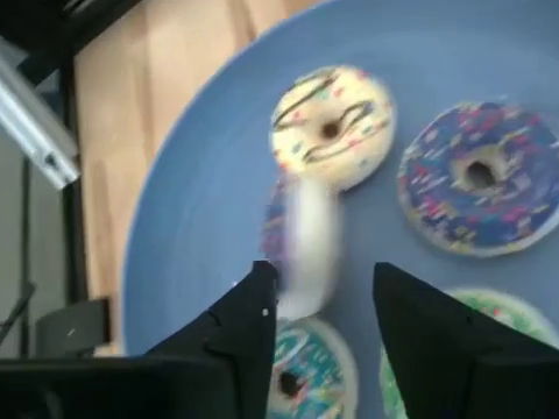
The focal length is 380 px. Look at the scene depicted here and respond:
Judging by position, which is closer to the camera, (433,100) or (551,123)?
(551,123)

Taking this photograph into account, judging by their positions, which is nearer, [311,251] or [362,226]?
[311,251]

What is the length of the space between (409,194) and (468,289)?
0.117 ft

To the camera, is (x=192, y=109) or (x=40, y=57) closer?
(x=192, y=109)

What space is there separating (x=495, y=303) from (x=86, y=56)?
30.5cm

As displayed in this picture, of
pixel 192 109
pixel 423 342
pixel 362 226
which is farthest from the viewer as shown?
pixel 192 109

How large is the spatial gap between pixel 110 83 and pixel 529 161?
25.2cm

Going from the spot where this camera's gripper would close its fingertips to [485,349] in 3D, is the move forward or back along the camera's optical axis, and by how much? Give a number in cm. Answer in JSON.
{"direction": "back", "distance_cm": 5.0}

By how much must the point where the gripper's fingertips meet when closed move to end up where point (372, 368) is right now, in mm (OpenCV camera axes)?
(18, 35, 18)

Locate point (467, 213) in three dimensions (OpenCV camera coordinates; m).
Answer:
(0.056, 0.001, 0.111)

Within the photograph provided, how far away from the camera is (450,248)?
115mm

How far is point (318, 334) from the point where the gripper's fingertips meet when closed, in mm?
29

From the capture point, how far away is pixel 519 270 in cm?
11.3

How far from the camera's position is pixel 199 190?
171 millimetres

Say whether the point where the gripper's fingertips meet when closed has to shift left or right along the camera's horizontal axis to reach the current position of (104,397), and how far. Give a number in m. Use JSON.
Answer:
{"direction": "left", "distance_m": 0.030}

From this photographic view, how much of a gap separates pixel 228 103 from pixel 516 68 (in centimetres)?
10.8

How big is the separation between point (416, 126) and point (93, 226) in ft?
0.620

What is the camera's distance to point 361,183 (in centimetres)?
14.4

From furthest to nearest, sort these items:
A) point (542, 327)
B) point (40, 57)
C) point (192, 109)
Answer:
point (40, 57) → point (192, 109) → point (542, 327)

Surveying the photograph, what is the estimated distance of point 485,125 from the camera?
0.367 ft

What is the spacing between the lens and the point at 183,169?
0.554 ft

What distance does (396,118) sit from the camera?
140mm

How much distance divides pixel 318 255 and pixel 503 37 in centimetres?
9.2

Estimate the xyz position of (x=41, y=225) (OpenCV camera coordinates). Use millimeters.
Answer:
(-159, 11, 255)

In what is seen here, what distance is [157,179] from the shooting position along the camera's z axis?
166 millimetres

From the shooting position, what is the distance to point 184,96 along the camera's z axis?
0.716 ft

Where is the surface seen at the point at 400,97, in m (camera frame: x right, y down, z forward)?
(0.045, -0.042, 0.140)
